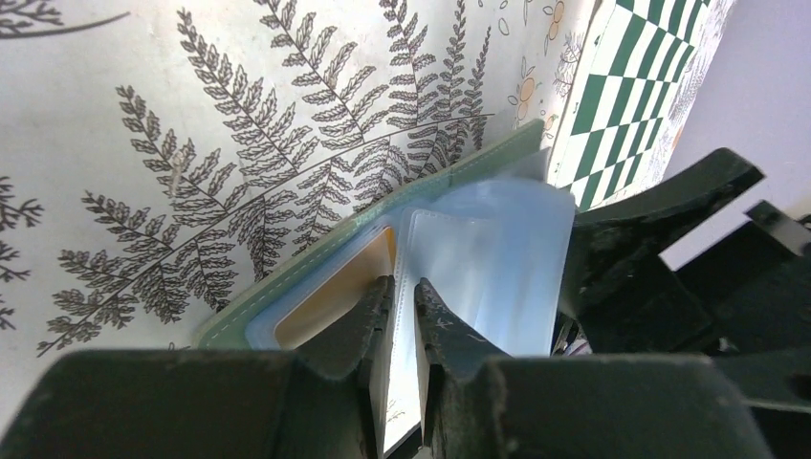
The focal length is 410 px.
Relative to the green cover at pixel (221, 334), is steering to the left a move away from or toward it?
toward
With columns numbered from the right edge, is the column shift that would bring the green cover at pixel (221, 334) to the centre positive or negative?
negative
